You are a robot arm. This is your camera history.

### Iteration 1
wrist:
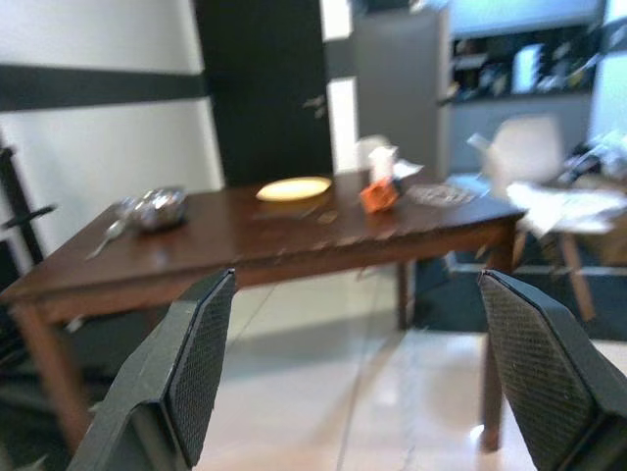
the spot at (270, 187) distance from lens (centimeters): 114

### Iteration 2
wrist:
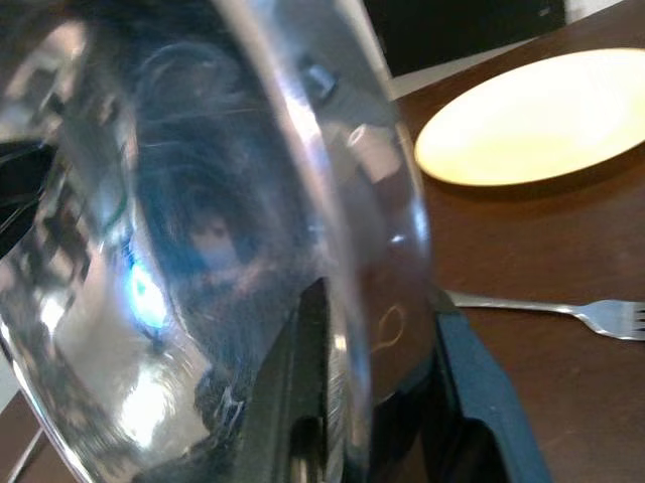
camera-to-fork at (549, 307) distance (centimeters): 20
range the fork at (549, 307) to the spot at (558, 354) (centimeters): 3
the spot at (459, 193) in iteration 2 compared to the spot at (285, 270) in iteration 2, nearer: spot at (285, 270) in iteration 2
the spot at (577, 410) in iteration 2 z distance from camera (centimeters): 16
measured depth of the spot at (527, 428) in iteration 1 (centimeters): 9
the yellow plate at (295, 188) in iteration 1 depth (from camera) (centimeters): 112
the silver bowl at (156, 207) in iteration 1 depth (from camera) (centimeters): 90
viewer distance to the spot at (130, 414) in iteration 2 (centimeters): 16
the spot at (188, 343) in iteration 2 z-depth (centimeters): 16
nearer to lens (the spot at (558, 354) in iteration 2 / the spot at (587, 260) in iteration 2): spot at (558, 354) in iteration 2
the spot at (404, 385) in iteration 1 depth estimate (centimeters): 129
